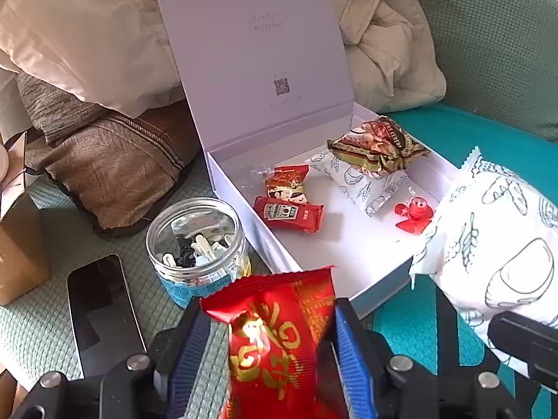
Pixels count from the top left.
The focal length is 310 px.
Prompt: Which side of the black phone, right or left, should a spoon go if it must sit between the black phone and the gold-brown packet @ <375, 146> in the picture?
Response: right

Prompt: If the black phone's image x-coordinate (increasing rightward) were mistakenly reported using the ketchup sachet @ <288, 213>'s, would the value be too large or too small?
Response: too large

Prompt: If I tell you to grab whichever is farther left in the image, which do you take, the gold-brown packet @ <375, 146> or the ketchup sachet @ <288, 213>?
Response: the ketchup sachet

